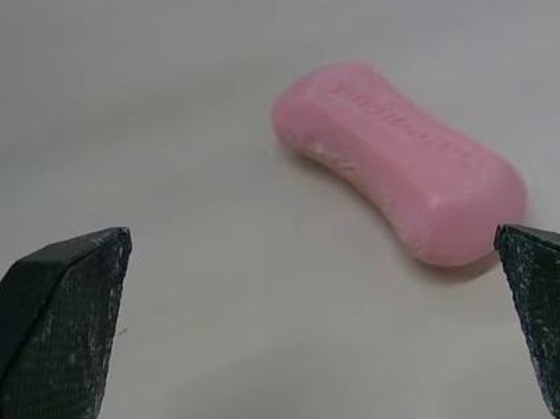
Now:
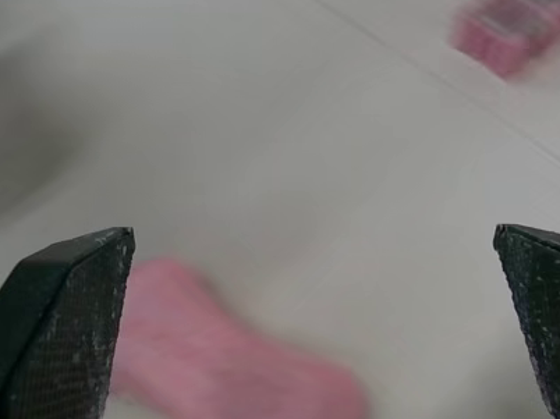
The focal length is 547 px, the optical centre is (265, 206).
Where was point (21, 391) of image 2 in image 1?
on the gripper
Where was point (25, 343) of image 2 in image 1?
on the gripper
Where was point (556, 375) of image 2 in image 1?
on the gripper
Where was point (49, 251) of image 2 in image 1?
on the gripper
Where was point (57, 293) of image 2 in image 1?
on the gripper
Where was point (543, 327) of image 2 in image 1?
on the gripper
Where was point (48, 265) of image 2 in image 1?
on the gripper
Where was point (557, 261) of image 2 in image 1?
on the gripper
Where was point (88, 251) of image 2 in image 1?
on the gripper
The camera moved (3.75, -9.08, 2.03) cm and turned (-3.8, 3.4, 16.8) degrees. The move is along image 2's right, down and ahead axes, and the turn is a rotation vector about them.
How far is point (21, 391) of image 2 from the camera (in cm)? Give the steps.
Same point in image 1: it moves with the camera, so can't triangulate
Depth by eye ≈ 5.9 cm
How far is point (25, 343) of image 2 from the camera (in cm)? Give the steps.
Same point in image 1: it moves with the camera, so can't triangulate
Depth by eye ≈ 6.1 cm
